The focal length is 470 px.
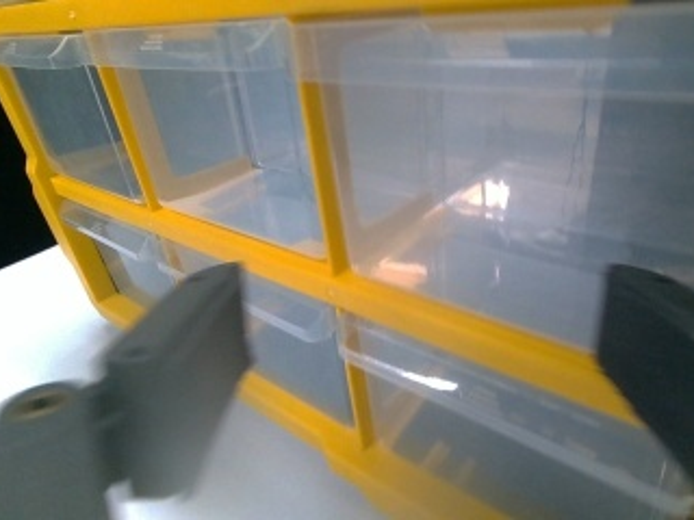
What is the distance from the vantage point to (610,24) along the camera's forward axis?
0.262 feet

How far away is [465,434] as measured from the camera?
17.5cm

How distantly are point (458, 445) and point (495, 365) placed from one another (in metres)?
0.066

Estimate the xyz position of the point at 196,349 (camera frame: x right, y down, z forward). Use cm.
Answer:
(-2.4, 1.4, 7.7)

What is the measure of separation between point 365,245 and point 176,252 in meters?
0.121

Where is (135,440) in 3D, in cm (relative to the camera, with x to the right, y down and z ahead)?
(-3.0, 2.6, 6.9)

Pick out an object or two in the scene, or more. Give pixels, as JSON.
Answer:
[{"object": "clear drawer", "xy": [558, 196]}]

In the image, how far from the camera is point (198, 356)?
7.8 cm

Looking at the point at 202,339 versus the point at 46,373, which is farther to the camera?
the point at 46,373

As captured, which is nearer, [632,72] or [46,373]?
[632,72]

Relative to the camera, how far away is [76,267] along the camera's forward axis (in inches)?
13.67

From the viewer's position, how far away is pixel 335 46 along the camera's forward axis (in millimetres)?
122

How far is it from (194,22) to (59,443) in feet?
0.443

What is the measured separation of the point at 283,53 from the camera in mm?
133

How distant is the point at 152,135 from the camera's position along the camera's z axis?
21.5cm

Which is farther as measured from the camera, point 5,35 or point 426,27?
point 5,35

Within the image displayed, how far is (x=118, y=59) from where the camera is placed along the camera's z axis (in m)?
0.182

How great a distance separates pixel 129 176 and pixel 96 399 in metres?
0.198
